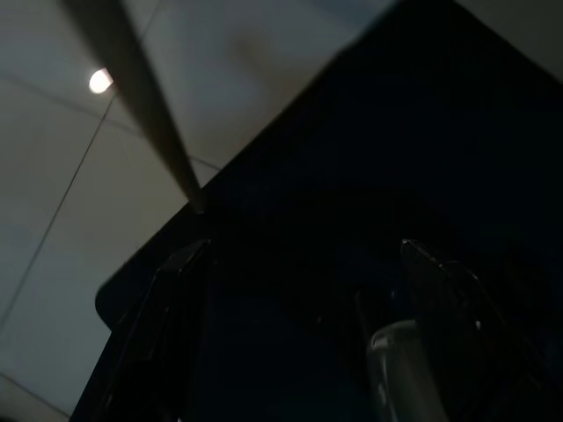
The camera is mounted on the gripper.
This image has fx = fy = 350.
Ranking the spot at [146, 230] and the spot at [145, 346] by distance from the camera, which comes out farther? Answer: The spot at [146, 230]
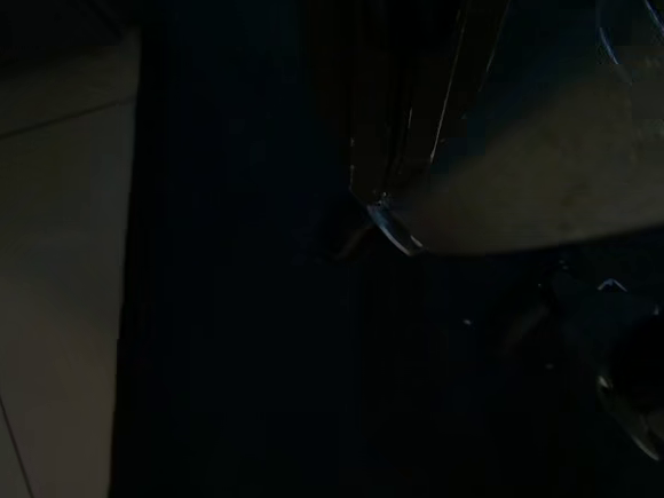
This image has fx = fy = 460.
Ranking the spot at [412, 129] and the spot at [80, 62] by distance from the camera, which comes out farther? Answer: The spot at [80, 62]
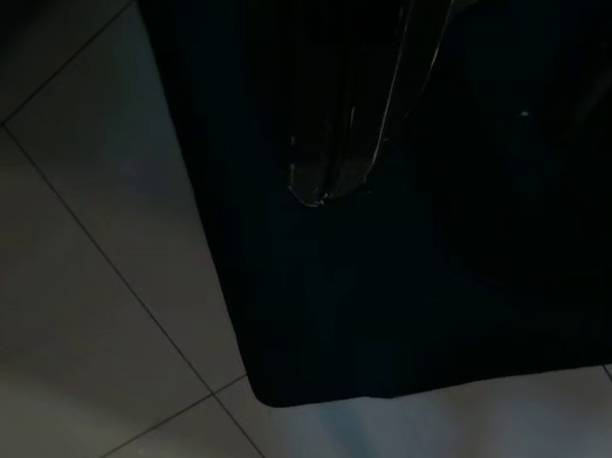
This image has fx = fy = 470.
Ranking the spot at [328, 415] and the spot at [376, 85] by distance from the camera, which comes out farther? Answer: The spot at [328, 415]
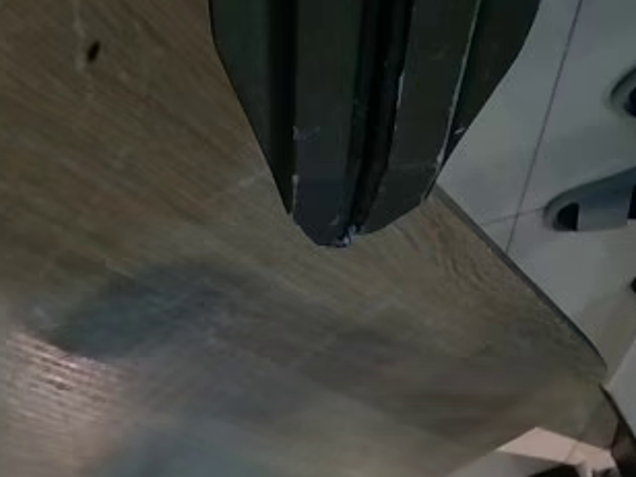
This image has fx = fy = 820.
Ranking the spot at [155, 182] and the spot at [533, 335] by distance from the camera, which comes out farther? Answer: The spot at [533, 335]
